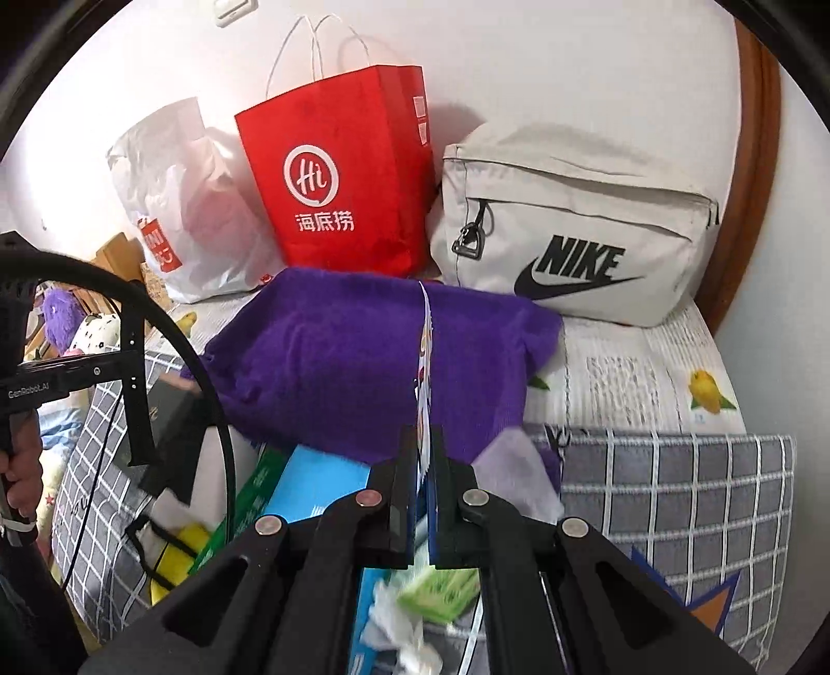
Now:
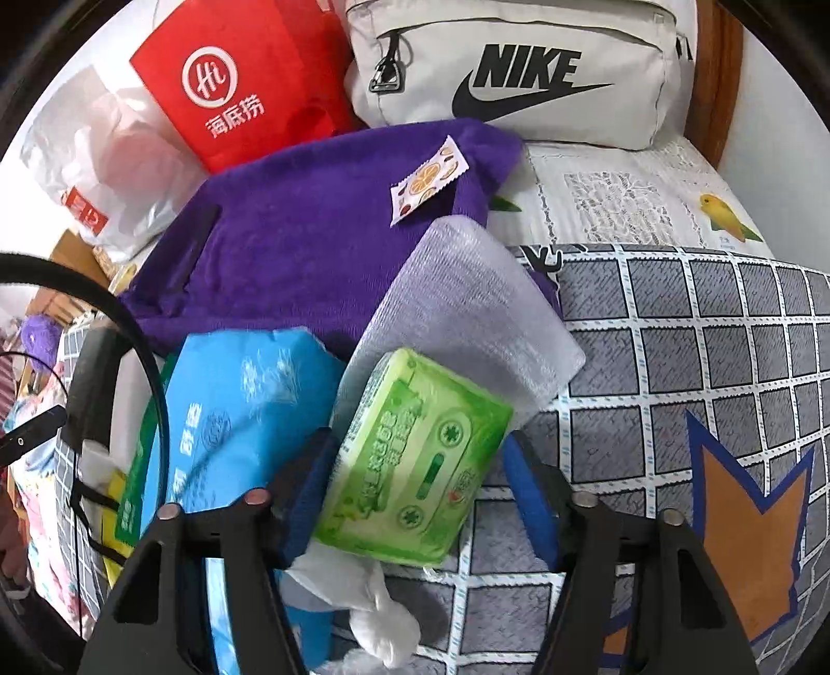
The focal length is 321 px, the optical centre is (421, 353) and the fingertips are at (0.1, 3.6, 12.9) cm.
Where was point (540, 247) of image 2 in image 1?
[557, 429]
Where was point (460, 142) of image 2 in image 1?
[515, 326]
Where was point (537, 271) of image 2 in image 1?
[552, 449]
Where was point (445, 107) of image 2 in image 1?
[509, 283]
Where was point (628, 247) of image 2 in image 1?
[618, 432]
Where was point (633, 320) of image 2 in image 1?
[608, 486]
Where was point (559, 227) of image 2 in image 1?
[574, 404]
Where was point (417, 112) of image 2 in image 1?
[486, 280]
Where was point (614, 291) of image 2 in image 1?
[600, 465]
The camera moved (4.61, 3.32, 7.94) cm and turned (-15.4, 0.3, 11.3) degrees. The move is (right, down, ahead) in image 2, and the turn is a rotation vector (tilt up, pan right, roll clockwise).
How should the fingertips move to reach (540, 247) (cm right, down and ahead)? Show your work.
Match in image 1: (557, 429)
Lens distortion: too large to triangulate
Estimated depth ~ 16.6 cm
Right of the camera ~ 6.7 cm
Down from the camera ~ -6.0 cm
From the fingertips = (right, down, depth) - fingertips = (6.7, -6.0, 16.6) - (0.1, 3.6, 12.9) = (6.6, -9.6, 3.7) cm
Between the fingers? no
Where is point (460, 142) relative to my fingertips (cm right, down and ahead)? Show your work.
Match in image 1: (515, 326)
Lens distortion: too large to triangulate
Estimated depth ~ 19.3 cm
Right of the camera ~ 2.8 cm
Down from the camera ~ -15.2 cm
From the fingertips = (right, down, depth) - fingertips = (2.8, -15.2, 19.3) - (0.1, 3.6, 12.9) = (2.7, -18.8, 6.4) cm
Between the fingers? no
